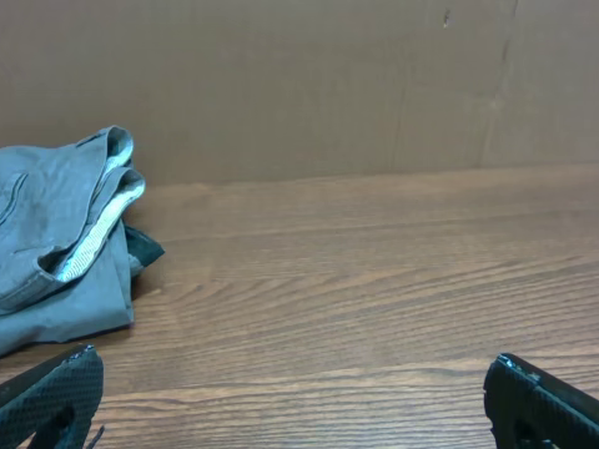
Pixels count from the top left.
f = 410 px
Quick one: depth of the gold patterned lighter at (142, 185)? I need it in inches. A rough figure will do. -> This image doesn't seem to have a gold patterned lighter in it.
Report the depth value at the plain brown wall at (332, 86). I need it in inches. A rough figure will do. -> Estimated at 22 inches.
